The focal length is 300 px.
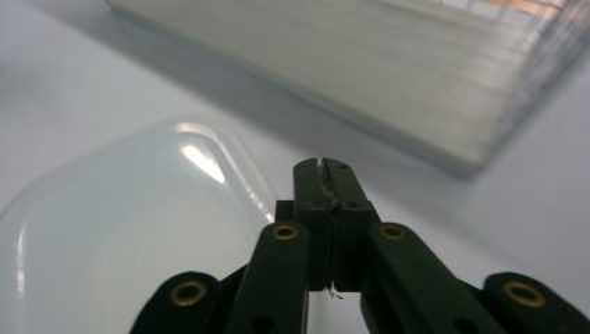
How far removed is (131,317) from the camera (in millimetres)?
165

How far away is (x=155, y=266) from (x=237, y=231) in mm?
52

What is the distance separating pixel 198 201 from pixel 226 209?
0.021 m

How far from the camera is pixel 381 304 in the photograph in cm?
6.7

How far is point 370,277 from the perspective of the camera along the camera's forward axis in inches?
2.86

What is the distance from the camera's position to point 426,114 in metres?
0.206

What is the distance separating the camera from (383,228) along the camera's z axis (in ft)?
0.242

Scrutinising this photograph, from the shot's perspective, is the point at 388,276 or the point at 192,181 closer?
the point at 388,276

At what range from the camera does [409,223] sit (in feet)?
0.598

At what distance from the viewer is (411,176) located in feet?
0.654

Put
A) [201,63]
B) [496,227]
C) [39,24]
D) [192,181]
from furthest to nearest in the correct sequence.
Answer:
[39,24]
[201,63]
[192,181]
[496,227]

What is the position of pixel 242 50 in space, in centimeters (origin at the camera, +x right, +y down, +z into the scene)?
(-4.4, -9.8, 25.5)

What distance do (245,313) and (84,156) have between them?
0.234 m

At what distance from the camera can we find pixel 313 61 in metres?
0.242

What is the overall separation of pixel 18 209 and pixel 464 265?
28.7 centimetres

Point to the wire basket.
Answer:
(388, 77)

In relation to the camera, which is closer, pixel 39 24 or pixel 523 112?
pixel 523 112

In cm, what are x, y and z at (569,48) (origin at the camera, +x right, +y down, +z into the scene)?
(22.7, -9.8, 24.8)

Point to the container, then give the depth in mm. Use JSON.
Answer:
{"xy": [131, 230], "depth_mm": 192}
